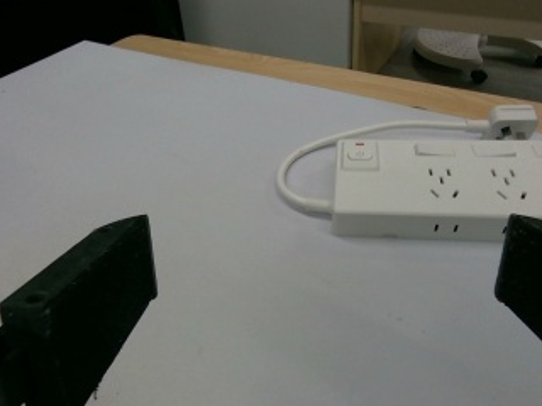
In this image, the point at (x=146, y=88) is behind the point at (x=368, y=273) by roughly 23.8cm.
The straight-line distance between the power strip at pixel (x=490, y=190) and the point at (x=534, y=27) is 127.2cm.
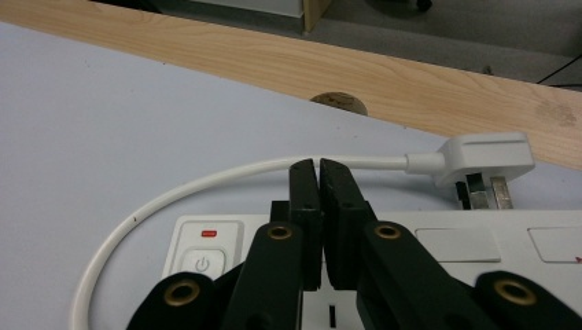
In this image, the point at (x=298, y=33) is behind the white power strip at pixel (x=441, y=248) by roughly 128.4cm.
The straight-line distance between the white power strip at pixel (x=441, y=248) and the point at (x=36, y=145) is 26.3cm.
